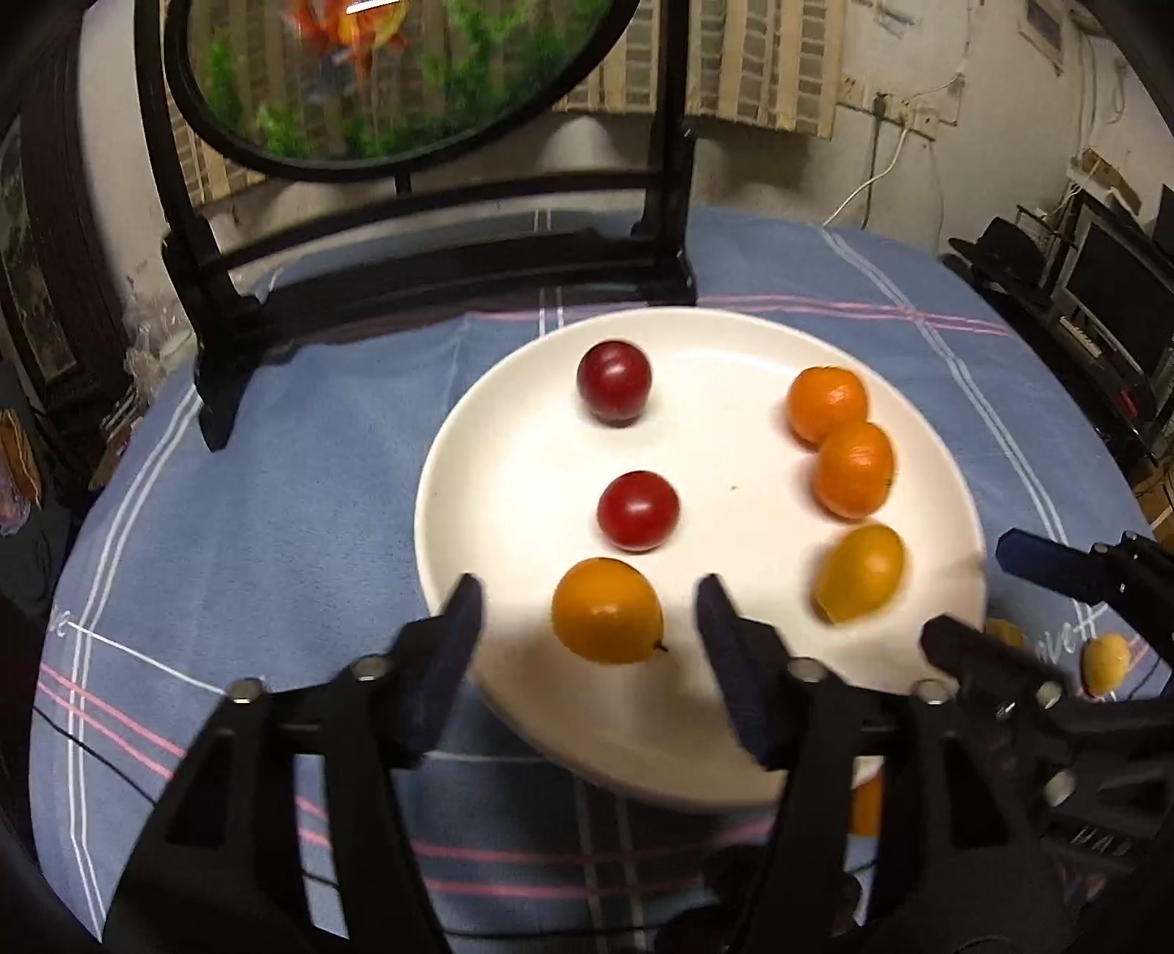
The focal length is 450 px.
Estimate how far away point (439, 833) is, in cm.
11.1
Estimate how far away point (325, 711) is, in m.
0.059
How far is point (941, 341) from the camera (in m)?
0.279
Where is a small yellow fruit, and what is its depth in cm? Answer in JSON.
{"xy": [862, 574], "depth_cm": 13.8}
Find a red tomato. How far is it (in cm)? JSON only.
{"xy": [637, 511], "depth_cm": 16.8}
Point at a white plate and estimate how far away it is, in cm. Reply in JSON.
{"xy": [519, 465], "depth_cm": 21.0}
